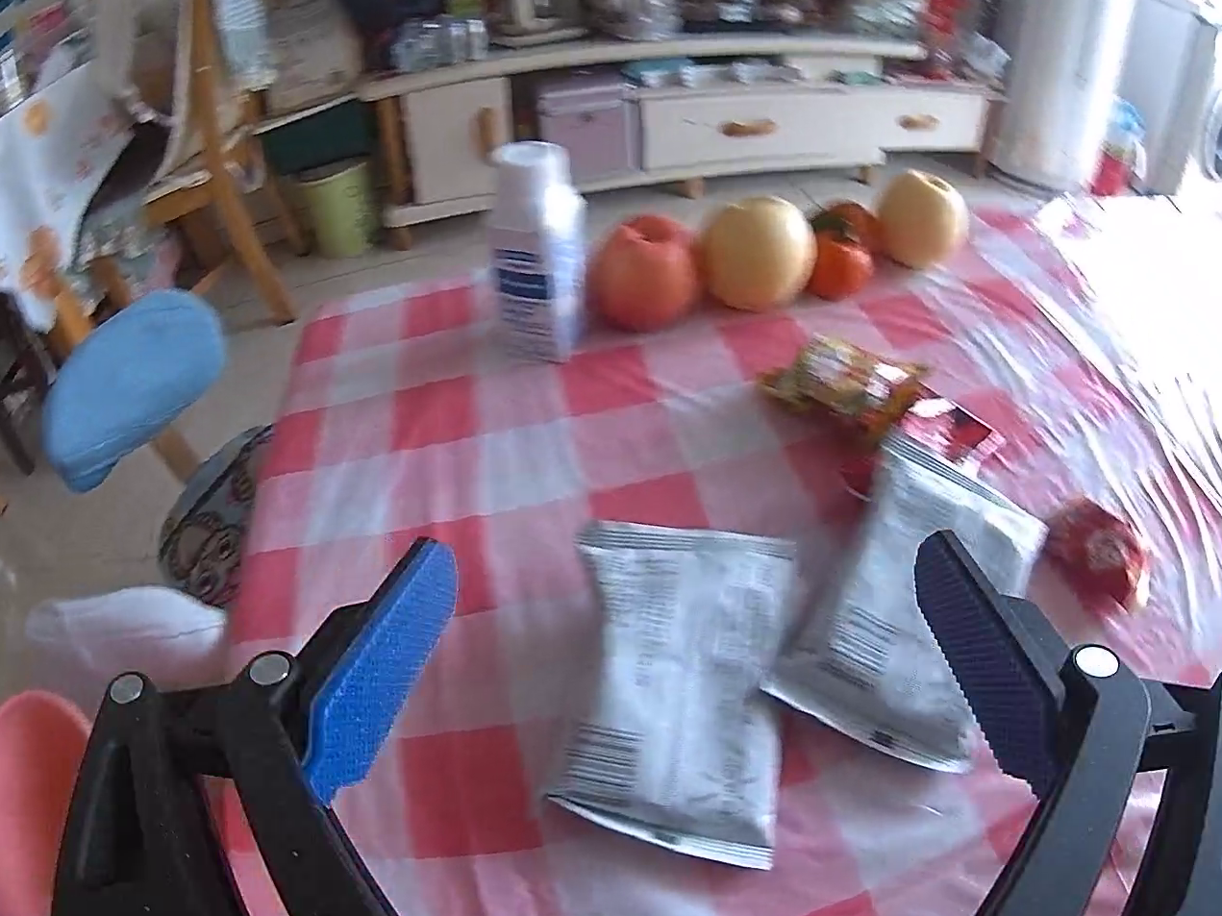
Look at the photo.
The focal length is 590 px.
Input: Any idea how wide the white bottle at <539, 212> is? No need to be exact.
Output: 6 centimeters
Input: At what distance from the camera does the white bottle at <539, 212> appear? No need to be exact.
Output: 31 centimeters
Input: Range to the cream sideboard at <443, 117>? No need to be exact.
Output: 117 centimeters
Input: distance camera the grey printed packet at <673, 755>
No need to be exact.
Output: 18 centimeters
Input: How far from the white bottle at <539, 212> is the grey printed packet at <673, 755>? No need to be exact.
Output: 27 centimeters
